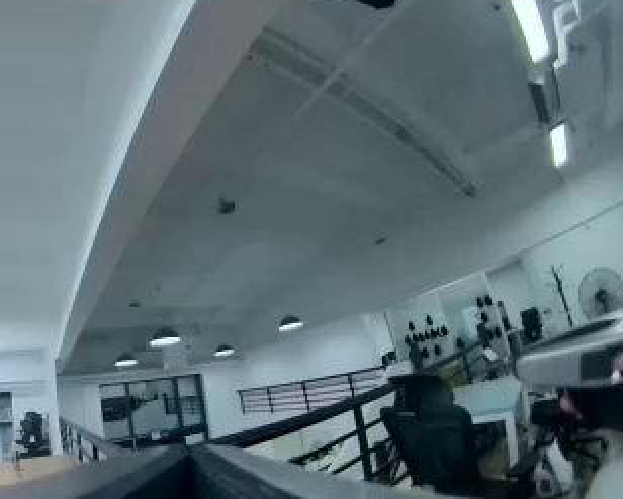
Input: Estimate the true distance between the surface at (3, 467) and the surface at (314, 235). Report lengths in m. Just the number.
Output: 5.49
Input: Please identify which of the surface at (75, 87) and the surface at (314, 235) is nearest the camera.
Output: surface at (75, 87)
Input: The surface at (3, 467) or the surface at (357, 368): which one is nearer the camera?
Output: surface at (3, 467)
Input: Is the gap between the camera and the surface at (383, 100) smaller than 6 meters? Answer yes or no.
Output: Yes.
